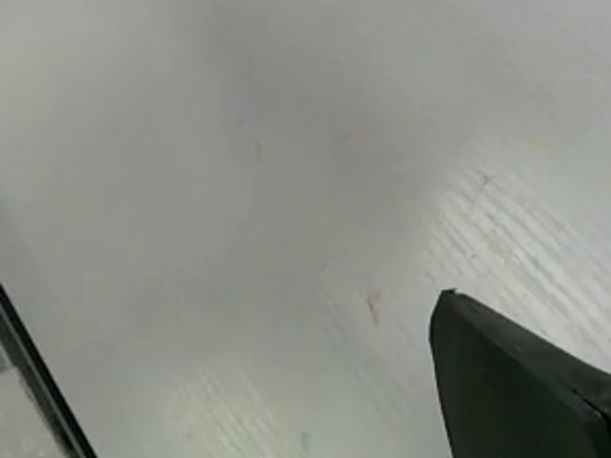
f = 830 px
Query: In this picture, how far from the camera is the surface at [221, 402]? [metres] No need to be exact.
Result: 0.32 m
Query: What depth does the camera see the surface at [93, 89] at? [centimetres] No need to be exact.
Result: 38 cm
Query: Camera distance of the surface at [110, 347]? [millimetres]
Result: 342 mm
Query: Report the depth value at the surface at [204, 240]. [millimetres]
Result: 344 mm
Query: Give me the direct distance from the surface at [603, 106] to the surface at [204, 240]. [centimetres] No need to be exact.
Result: 16 cm
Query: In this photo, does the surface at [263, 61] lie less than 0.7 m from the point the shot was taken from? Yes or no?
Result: yes
